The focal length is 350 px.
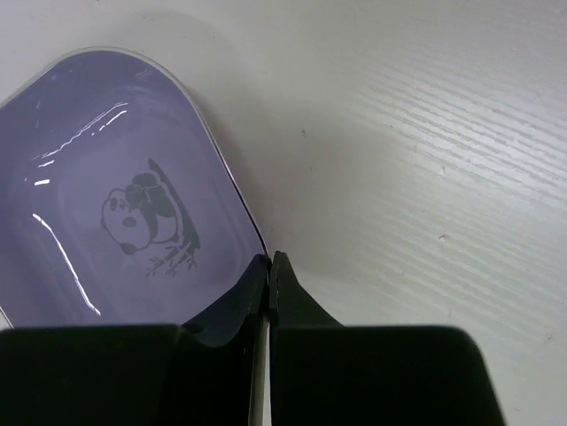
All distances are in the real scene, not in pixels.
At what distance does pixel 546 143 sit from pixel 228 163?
0.13m

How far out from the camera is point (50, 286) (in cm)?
19.6

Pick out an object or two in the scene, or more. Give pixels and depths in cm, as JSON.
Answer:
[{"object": "purple plate", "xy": [106, 204], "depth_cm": 18.2}]

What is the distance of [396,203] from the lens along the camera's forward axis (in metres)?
0.15

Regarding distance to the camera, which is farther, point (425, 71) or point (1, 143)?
point (1, 143)

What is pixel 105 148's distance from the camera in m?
0.18

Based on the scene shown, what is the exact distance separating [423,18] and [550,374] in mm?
160

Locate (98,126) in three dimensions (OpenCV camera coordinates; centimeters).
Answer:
(-9.4, -4.5, 17.6)

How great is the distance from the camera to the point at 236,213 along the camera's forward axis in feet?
0.56

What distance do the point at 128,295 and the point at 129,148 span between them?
79 mm

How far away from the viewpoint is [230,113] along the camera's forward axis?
163mm

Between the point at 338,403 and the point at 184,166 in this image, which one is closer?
the point at 338,403

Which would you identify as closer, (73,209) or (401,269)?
(401,269)

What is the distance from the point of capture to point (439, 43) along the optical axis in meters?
0.14

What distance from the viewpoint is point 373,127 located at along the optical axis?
150 mm

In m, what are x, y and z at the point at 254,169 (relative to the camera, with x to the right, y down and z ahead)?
(-0.014, -0.021, 0.165)

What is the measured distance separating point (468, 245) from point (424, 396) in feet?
0.45

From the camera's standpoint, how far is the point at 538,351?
150 millimetres
